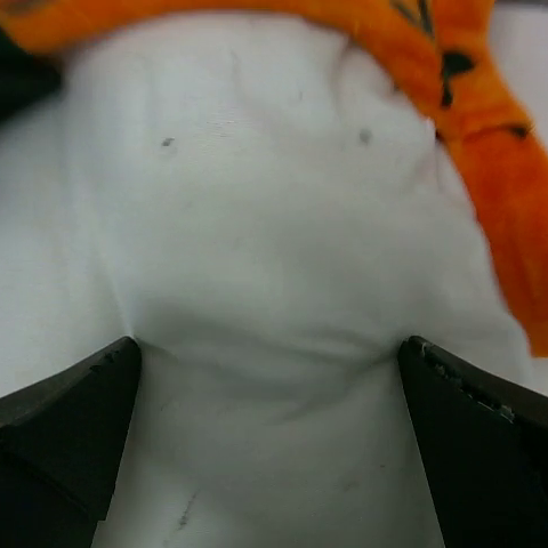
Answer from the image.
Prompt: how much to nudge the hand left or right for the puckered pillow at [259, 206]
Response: Looks like 0.3 centimeters to the left.

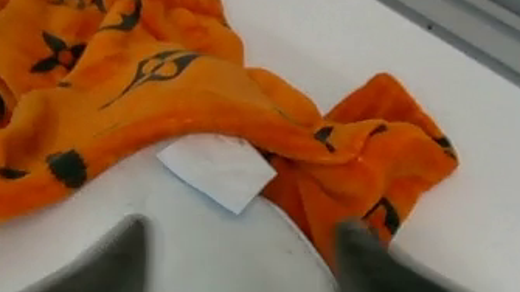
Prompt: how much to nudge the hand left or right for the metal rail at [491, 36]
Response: Looks like 19.0 centimeters to the right.

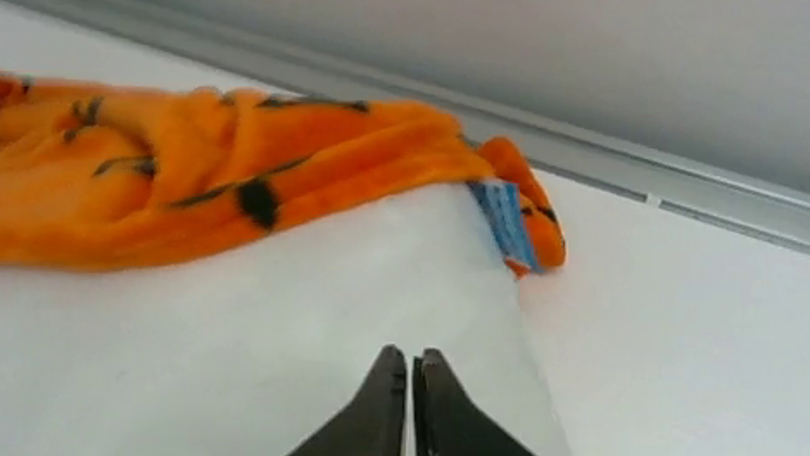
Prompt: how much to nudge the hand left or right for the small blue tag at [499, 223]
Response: Looks like 4.2 centimeters to the right.

